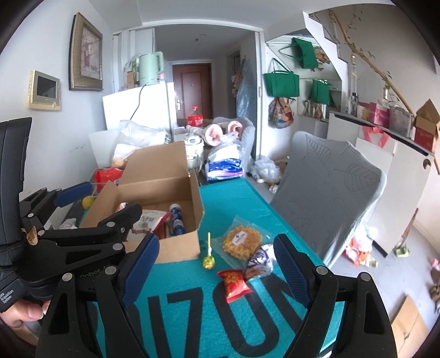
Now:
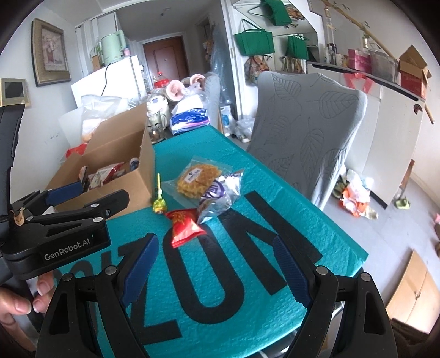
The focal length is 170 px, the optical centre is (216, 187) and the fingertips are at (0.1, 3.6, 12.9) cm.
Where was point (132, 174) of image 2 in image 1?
[191, 235]
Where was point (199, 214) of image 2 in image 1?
[247, 275]
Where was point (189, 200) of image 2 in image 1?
[235, 261]
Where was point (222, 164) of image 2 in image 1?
[262, 229]
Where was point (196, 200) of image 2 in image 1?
[241, 261]
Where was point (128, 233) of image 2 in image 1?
[176, 282]
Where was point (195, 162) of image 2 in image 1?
[238, 223]
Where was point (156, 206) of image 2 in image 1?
[207, 263]
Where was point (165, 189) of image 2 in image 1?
[214, 247]
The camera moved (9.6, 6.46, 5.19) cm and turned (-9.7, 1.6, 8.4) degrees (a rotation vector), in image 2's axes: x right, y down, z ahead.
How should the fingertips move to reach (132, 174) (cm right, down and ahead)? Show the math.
Same point in image 1: (191, 235)
Lens distortion: too large to triangulate
Depth ≈ 26.3 cm
Right of the camera ≈ -14.3 cm
Down from the camera ≈ -2.3 cm
From the fingertips = (right, down, depth) − fingertips = (-14.3, -2.3, 26.3) − (0.1, 3.6, 12.9) = (-14.4, -5.9, 13.4) cm
Between the fingers? no
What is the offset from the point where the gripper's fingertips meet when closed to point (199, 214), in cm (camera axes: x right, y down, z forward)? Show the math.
Same point in image 1: (247, 275)
Lens distortion: too large to triangulate
Depth ≈ 25.9 cm
Right of the camera ≈ -2.7 cm
Down from the camera ≈ 4.0 cm
From the fingertips = (right, down, depth) − fingertips = (-2.7, 4.0, 25.9) − (0.1, 3.6, 12.9) = (-2.8, 0.4, 13.0) cm
Between the fingers? no
